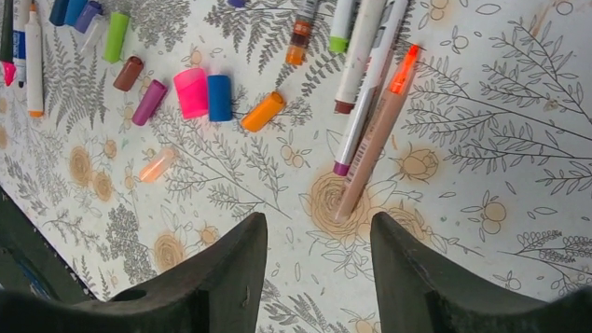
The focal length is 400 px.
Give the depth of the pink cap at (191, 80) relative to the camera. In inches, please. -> Around 11.1 in.
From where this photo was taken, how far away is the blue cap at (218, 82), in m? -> Somewhere near 0.271 m.
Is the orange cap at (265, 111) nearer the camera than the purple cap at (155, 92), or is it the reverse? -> The orange cap is closer to the camera.
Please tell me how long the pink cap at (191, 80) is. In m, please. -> Approximately 0.033 m.
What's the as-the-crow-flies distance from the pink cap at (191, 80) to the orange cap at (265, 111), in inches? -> About 2.6 in apart.
